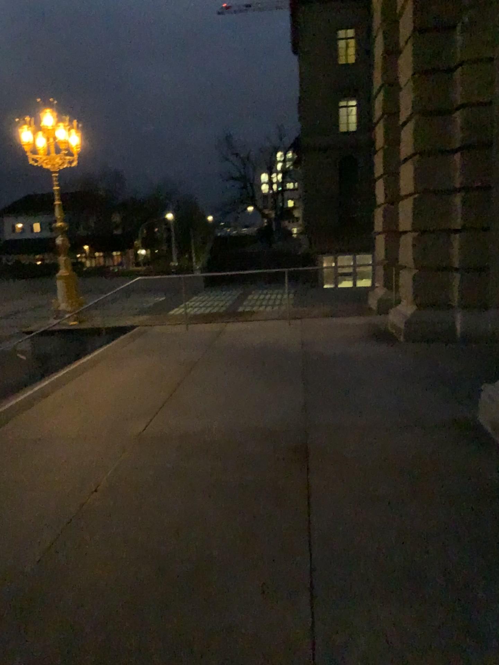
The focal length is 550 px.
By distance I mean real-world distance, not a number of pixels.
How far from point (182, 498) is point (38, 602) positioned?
1046mm

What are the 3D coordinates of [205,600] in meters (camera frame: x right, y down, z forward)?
(-0.19, 1.19, 2.40)

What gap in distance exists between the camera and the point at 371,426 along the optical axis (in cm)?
433

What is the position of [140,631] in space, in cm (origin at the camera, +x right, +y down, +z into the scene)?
(-43, 123, 223)

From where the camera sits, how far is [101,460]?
3957mm

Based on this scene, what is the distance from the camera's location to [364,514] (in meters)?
3.02

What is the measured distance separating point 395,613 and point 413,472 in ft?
4.38

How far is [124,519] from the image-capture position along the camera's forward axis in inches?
122

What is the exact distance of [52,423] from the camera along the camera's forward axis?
4816 millimetres

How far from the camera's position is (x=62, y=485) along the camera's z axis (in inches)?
141

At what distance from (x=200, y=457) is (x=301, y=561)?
4.67 ft

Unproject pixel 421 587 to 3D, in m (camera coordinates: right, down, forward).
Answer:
(0.75, 1.14, 2.41)

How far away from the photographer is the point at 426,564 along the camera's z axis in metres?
2.56

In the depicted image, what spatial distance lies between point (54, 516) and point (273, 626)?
1549 millimetres

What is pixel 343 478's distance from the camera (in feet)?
11.4

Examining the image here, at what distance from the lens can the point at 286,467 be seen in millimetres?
3688
